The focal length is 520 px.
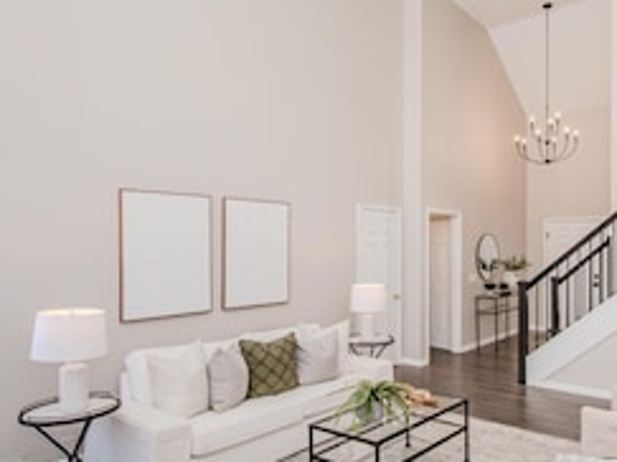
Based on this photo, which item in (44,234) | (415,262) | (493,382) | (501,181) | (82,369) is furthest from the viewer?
(501,181)

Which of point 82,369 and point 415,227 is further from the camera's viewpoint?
point 415,227

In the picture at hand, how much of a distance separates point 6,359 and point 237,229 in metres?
1.90

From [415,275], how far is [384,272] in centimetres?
41

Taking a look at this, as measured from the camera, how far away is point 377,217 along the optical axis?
6.32 m

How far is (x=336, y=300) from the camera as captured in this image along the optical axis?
5.85 metres

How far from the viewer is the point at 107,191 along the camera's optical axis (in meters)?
4.31

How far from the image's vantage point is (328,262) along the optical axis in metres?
5.78

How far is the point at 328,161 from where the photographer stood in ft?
19.0

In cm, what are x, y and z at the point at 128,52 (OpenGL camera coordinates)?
(-117, 130, -442)

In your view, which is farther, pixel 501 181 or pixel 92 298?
pixel 501 181

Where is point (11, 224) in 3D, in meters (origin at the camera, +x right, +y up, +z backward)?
(-1.71, 0.01, -3.91)

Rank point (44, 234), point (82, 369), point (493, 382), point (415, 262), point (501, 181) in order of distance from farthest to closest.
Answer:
1. point (501, 181)
2. point (415, 262)
3. point (493, 382)
4. point (44, 234)
5. point (82, 369)

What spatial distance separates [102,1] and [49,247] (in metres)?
1.78

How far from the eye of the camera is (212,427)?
3.44 m

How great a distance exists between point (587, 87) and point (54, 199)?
7330mm

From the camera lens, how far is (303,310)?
5544 millimetres

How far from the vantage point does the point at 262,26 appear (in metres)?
5.27

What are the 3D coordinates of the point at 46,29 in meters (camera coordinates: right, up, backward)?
(-1.55, 1.30, -4.09)

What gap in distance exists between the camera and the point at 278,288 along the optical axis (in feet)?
17.4

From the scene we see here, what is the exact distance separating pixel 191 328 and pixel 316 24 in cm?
332

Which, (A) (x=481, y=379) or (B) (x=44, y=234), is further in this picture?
(A) (x=481, y=379)

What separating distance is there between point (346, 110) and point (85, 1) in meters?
2.65
